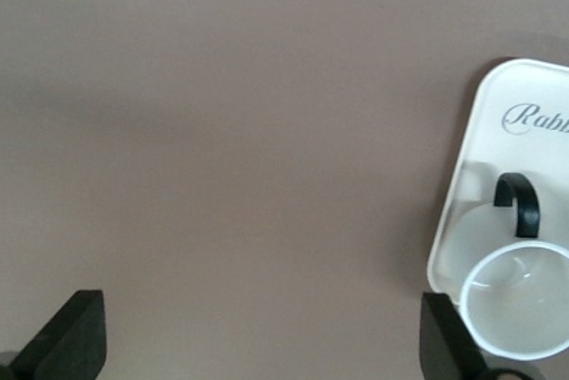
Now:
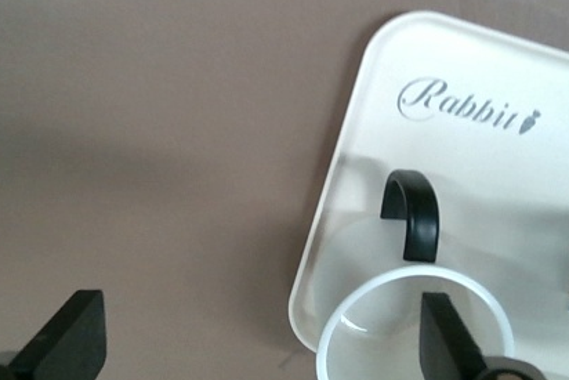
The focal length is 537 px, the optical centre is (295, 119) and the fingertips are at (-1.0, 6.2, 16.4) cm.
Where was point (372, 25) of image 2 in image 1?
[481, 69]
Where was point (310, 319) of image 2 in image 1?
[444, 279]
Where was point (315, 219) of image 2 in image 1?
[445, 207]
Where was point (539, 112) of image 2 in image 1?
out of view
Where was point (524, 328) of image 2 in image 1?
out of view
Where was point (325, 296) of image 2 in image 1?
[460, 263]
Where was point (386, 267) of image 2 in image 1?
[502, 242]
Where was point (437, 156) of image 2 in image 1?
[534, 159]
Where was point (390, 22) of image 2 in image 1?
[495, 68]
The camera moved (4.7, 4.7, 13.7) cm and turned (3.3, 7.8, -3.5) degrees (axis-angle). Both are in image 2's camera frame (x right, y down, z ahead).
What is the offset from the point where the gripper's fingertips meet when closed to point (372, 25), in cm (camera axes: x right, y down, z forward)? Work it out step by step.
In image 1: (481, 69)
Lens distortion: small
With the camera's turn undone = (481, 69) rotated by (-3.3, -7.8, 3.5) degrees = (404, 110)
Disparity in y = 110 - 25 = 85 px
Pixels from centre = 110 - 119 = -9 px
Depth = (focal length × move down - pixels from centre × move ahead) / disparity = (537 × 4.7 - (-9) × 13.7) / 85 = (2523.9 - (-123.3)) / 85 = 2647.2 / 85 = 31.1 cm
Right of the camera = (x - centre x) × depth / focal length = (372 - 295) × 31.1 / 537 = 4.5 cm
Down from the camera = (y - centre y) × depth / focal length = (25 - 119) × 31.1 / 537 = -5.4 cm
From the fingertips = (right, down, depth) - fingertips = (4.5, -5.4, 31.1) - (-1.0, 6.2, 16.4) = (5.5, -11.6, 14.7) cm
Between the fingers? no
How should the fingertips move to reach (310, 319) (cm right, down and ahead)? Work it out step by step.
In image 1: (444, 279)
Lens distortion: small
With the camera's turn undone = (444, 279) rotated by (-3.3, -7.8, 3.5) degrees = (359, 315)
Disparity in x = 359 - 310 = 49 px
Pixels from centre = 359 - 295 = 64 px
Depth = (focal length × move right - pixels from centre × move ahead) / disparity = (537 × 4.7 - 64 × 13.7) / 49 = (2523.9 - 876.8) / 49 = 1647.1 / 49 = 33.6 cm
Right of the camera = (x - centre x) × depth / focal length = (310 - 295) × 33.6 / 537 = 0.9 cm
Down from the camera = (y - centre y) × depth / focal length = (319 - 119) × 33.6 / 537 = 12.5 cm
From the fingertips = (right, down, depth) - fingertips = (0.9, 12.5, 33.6) - (-1.0, 6.2, 16.4) = (1.9, 6.3, 17.2) cm
Between the fingers? no
